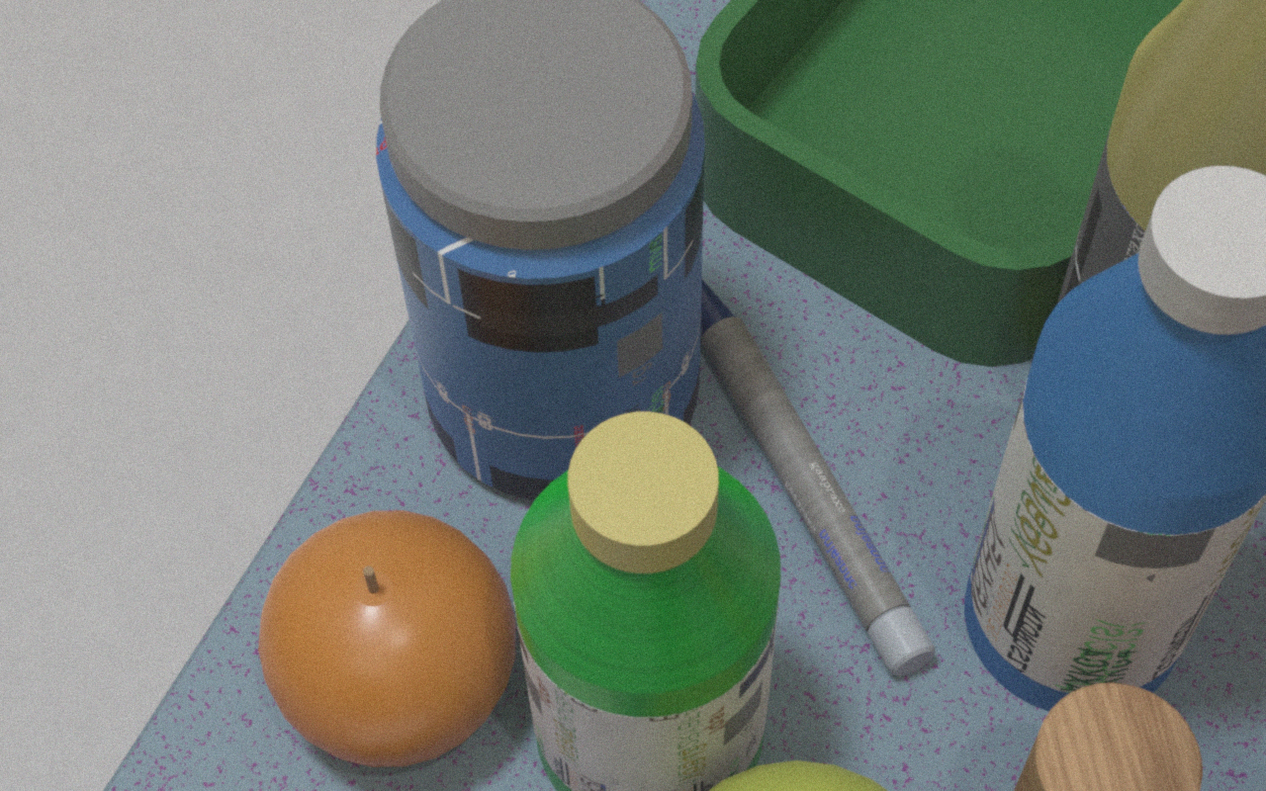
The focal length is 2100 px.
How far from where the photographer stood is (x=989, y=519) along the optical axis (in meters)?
0.509

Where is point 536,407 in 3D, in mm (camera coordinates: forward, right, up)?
(519, -24, -3)

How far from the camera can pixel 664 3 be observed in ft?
2.151

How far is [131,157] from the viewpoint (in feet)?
4.735

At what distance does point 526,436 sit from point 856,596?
95mm

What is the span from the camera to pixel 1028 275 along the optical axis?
54.9 cm

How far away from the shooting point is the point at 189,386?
4.438 feet

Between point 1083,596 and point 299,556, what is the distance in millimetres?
186

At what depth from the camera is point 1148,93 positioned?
1.488 ft

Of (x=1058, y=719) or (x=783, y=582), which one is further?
(x=783, y=582)

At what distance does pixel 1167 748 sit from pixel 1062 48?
0.842 feet

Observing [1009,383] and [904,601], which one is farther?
[1009,383]

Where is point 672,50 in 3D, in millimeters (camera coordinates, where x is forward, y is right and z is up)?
(473, 9, 78)

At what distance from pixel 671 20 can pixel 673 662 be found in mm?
276

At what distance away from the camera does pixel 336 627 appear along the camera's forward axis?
0.492m

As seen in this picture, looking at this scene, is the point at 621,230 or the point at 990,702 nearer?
the point at 621,230

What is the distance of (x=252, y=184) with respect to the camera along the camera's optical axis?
1430mm
